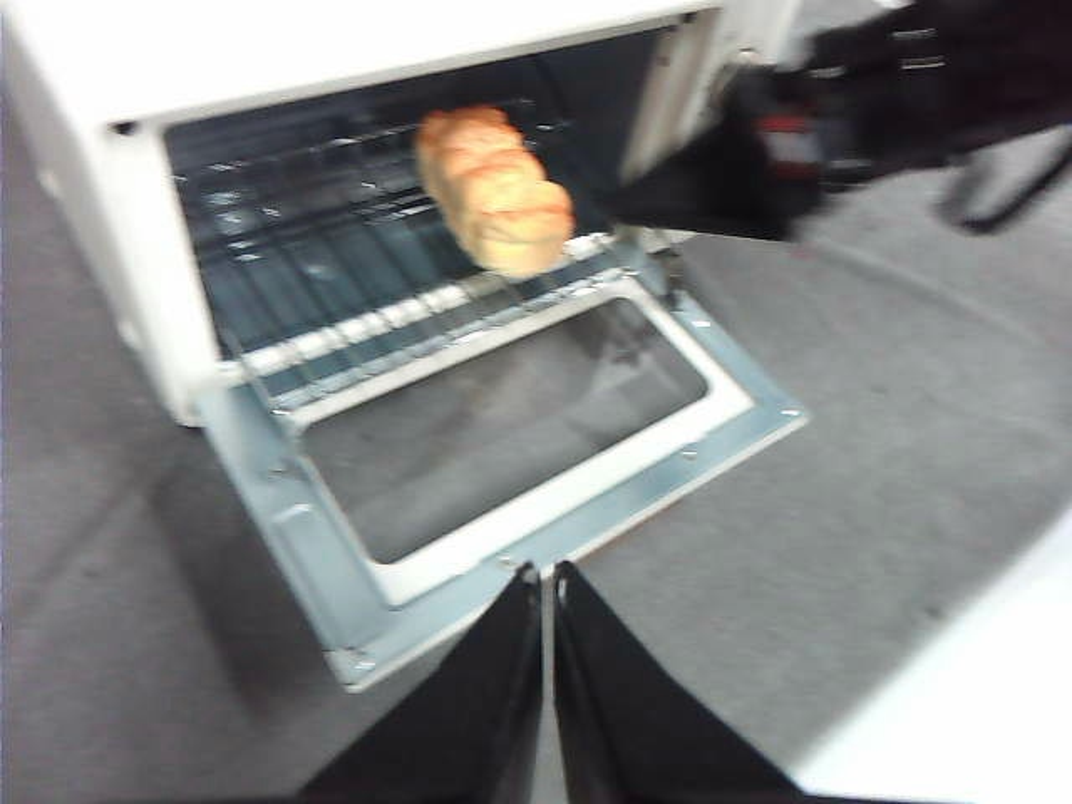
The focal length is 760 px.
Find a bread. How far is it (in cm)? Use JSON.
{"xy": [498, 188], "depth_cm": 40.0}
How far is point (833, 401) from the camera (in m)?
0.512
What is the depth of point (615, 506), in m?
0.378
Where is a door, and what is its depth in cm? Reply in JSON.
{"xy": [553, 486], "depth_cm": 38.2}
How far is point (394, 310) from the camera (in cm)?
41.9
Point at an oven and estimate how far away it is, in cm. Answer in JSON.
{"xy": [337, 51], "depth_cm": 27.6}
